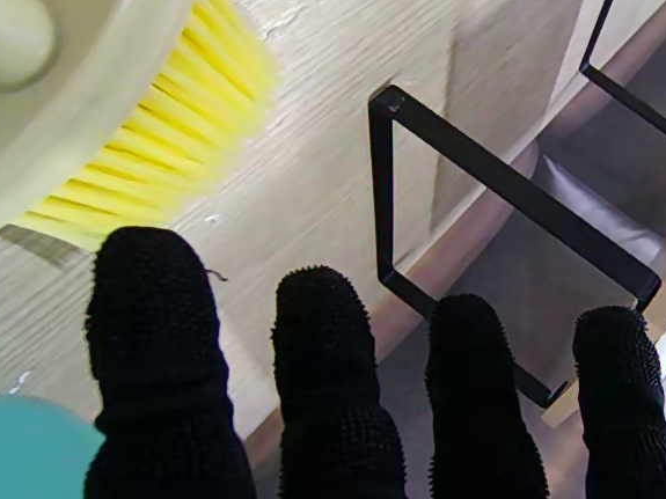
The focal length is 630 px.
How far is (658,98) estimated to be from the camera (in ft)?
1.851

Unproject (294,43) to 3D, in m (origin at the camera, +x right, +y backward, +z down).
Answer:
(-0.011, -0.232, -0.070)

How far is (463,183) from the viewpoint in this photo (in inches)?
18.89

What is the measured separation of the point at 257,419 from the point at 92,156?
31.7cm

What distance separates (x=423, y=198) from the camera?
0.424 m

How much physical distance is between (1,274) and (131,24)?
0.094m

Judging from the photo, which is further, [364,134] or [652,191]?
[652,191]

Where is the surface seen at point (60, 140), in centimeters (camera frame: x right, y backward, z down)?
(-5.1, -14.0, -2.1)

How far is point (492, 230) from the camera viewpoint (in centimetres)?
53.3

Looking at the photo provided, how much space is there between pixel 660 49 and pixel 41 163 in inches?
24.42

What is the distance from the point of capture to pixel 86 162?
15.3 cm

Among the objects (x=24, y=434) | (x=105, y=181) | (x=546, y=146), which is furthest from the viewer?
(x=546, y=146)

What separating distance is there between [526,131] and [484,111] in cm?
11.7

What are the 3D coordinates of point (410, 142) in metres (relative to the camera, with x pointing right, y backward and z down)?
(0.044, -0.351, -0.058)

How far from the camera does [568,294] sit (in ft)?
1.622

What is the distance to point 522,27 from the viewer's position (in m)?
0.382

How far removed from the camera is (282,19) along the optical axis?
21.9cm

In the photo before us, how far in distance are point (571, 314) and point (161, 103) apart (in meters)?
0.402

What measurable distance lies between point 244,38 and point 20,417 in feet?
0.426

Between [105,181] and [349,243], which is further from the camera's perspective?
[349,243]

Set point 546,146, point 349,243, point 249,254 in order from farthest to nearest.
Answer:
point 546,146 → point 349,243 → point 249,254

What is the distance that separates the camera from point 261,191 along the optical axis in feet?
0.901
